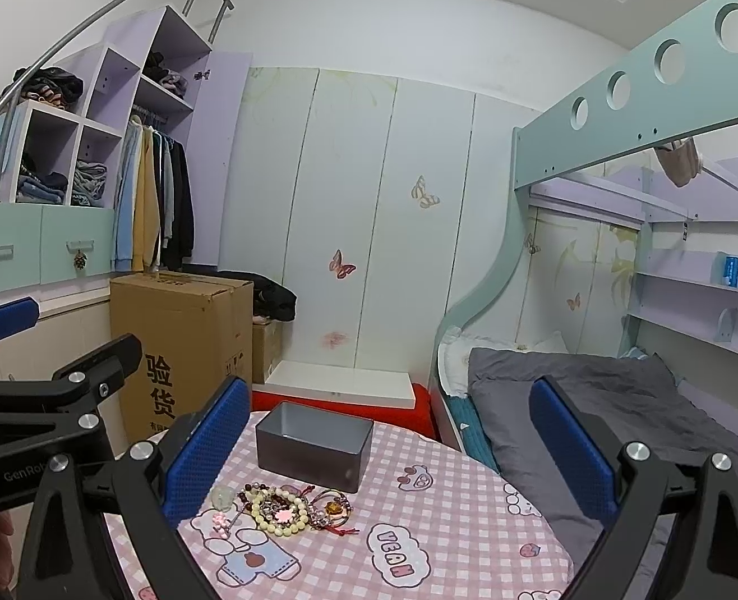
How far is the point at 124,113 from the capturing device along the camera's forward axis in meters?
0.938

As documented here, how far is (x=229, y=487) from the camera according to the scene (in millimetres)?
371

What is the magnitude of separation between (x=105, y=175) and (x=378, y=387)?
1431 millimetres

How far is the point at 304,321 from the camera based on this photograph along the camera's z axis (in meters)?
1.659

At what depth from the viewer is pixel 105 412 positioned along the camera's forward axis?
926 millimetres

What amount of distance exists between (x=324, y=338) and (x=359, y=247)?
0.466 meters

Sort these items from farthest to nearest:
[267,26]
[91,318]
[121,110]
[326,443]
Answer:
[267,26] > [121,110] > [91,318] > [326,443]

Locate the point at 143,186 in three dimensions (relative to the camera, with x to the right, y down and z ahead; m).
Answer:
(-0.873, -0.418, 1.079)

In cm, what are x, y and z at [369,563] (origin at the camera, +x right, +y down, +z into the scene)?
(-0.4, 27.5, 28.6)

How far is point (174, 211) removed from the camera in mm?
1324

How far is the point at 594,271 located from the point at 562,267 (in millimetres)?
215

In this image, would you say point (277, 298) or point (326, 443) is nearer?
point (326, 443)

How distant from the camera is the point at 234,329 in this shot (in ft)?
3.558

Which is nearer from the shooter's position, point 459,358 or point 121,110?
point 121,110

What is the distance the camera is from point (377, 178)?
1.541m

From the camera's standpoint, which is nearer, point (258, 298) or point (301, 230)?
point (258, 298)

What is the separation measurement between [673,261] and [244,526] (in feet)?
6.585

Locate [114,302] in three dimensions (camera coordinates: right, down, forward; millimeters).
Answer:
(-844, 22, 927)

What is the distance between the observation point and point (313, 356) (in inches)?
66.45

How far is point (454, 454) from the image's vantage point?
51.2 centimetres

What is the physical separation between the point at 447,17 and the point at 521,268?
1422 millimetres

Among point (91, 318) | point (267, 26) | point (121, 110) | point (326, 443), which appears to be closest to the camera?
point (326, 443)

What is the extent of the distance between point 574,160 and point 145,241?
157.3 cm
